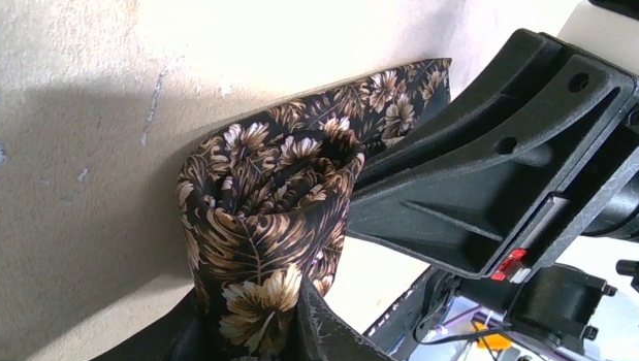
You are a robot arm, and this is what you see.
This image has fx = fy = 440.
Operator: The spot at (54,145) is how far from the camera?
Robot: The camera is separated from the spot at (54,145) by 10.3 centimeters.
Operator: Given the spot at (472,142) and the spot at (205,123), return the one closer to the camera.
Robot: Measured from the camera, the closer of the spot at (472,142) and the spot at (205,123) is the spot at (205,123).
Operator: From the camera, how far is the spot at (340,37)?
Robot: The spot at (340,37) appears at a camera distance of 18.6 centimeters.
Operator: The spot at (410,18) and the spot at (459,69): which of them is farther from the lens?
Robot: Measured from the camera, the farther of the spot at (410,18) and the spot at (459,69) is the spot at (459,69).
